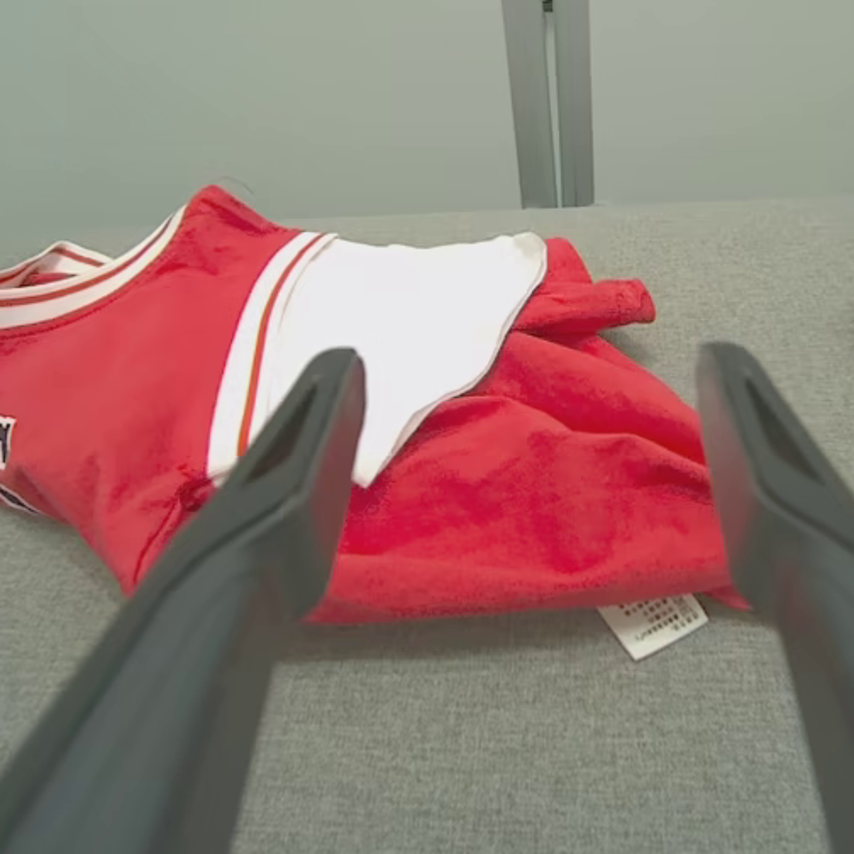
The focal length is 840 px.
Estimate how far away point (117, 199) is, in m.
0.883
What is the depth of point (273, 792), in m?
0.215
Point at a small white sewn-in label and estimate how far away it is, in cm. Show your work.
Location: (646, 622)
Edges: (617, 634), (693, 597)
Apparent span = sqrt((693 - 617)**2 + (634 - 597)**2) = 85 px
Real span ~ 2.5 cm
Depth = focal length * real span / apparent span = 840 * 2.5 / 85 = 24.7 cm
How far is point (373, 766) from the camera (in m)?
0.218
